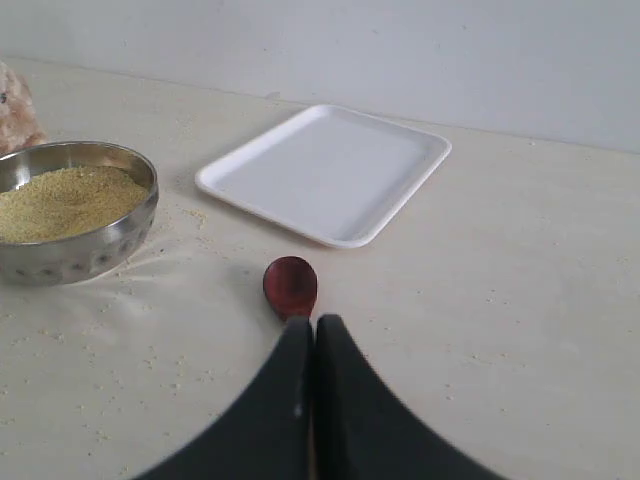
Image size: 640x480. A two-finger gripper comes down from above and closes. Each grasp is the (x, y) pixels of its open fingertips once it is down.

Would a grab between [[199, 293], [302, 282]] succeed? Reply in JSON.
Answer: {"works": false, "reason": "finger_hits_object"}

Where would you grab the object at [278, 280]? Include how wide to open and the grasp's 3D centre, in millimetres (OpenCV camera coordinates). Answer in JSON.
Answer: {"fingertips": [[248, 289], [330, 292]], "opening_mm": 63, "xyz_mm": [-22, 55, 378]}

